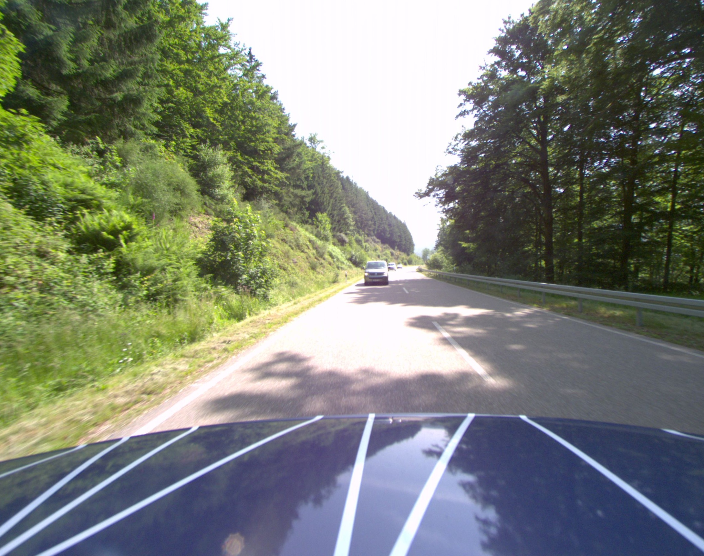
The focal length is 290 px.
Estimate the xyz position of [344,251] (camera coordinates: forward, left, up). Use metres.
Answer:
(56.96, 1.17, 5.24)

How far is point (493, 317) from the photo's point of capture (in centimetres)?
881

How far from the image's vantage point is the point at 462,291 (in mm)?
17053

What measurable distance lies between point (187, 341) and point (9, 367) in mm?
2876

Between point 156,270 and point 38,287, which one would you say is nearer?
point 38,287

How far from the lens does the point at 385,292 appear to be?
17536 millimetres

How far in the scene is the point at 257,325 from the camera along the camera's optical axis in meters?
8.58

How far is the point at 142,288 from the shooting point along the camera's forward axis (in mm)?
7610

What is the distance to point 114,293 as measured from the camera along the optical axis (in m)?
7.73

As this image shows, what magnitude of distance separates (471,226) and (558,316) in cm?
2299

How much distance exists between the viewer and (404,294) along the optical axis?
53.0 ft

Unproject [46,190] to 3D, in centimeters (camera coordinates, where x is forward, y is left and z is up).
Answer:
(776, 745, 217)

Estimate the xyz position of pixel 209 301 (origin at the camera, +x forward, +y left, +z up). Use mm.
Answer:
(9708, 4434, -727)

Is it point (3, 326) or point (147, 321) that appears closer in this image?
point (3, 326)

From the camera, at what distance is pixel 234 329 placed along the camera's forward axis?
884 centimetres

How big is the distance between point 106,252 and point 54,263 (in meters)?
1.38

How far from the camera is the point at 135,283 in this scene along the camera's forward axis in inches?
309

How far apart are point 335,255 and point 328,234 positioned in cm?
644

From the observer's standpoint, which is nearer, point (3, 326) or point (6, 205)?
point (3, 326)

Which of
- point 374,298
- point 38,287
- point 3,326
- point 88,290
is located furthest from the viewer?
point 374,298

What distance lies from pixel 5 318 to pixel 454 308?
10974 mm

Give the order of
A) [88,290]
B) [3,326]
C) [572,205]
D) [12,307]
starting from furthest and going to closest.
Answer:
[572,205] > [88,290] > [12,307] > [3,326]

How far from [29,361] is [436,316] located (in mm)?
8732
